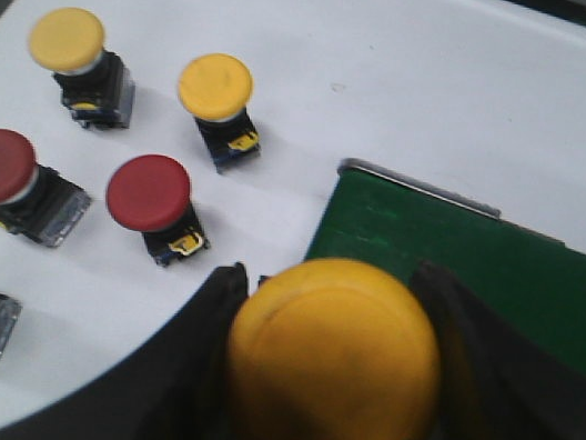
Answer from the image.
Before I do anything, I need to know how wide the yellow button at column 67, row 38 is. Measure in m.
Just about 0.037 meters.
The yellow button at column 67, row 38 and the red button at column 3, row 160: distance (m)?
I'd say 0.071 meters.
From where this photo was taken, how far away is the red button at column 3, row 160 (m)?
Estimated at 0.254 meters.
